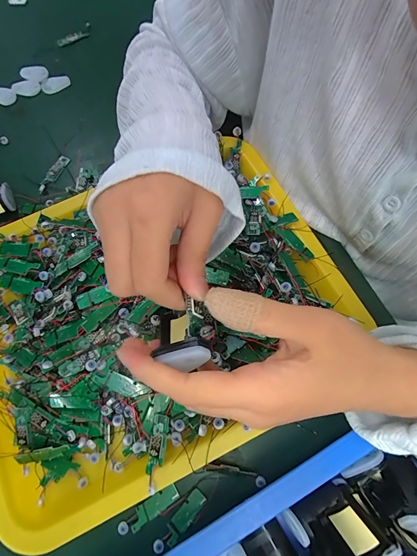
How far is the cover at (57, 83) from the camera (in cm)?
37.9
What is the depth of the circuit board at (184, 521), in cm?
23.9
